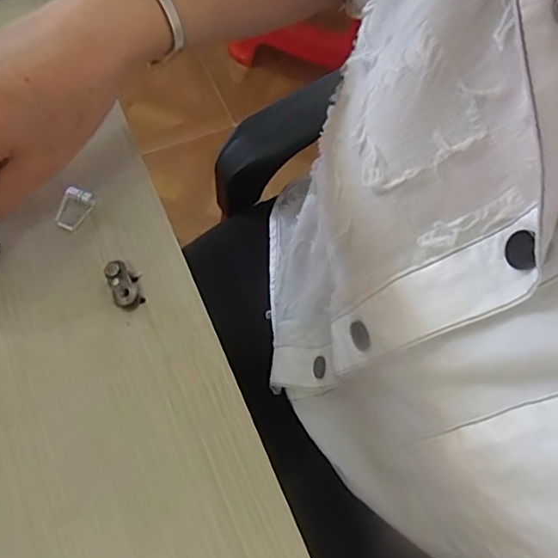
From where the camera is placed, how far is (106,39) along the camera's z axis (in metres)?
0.228

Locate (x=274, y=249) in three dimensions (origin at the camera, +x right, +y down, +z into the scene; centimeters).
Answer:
(-0.4, -2.5, 45.9)

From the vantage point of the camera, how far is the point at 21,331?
0.253 meters

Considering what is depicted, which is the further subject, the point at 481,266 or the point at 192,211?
the point at 192,211

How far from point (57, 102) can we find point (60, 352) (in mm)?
114

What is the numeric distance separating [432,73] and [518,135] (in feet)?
0.129

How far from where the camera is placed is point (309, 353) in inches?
14.19

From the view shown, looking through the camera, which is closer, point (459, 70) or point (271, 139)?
point (459, 70)

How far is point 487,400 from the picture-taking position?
0.694 feet

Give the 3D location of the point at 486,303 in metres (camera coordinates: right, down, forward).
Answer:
(0.078, 0.009, 0.209)

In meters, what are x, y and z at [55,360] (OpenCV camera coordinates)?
(-0.106, 0.039, 0.249)

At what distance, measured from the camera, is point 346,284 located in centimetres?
26.8

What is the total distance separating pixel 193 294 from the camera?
270mm

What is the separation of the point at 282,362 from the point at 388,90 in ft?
0.671

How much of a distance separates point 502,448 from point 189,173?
3.239 feet

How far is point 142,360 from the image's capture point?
0.834 feet

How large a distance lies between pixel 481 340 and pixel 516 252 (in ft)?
0.117

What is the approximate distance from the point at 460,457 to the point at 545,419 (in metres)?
0.040

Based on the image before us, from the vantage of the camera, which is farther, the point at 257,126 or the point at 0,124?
the point at 257,126

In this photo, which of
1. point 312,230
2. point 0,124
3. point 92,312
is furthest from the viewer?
point 312,230

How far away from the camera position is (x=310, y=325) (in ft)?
1.213

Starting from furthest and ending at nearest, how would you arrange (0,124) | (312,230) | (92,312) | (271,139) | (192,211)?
1. (192,211)
2. (271,139)
3. (312,230)
4. (92,312)
5. (0,124)

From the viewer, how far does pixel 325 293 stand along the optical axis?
14.54 inches
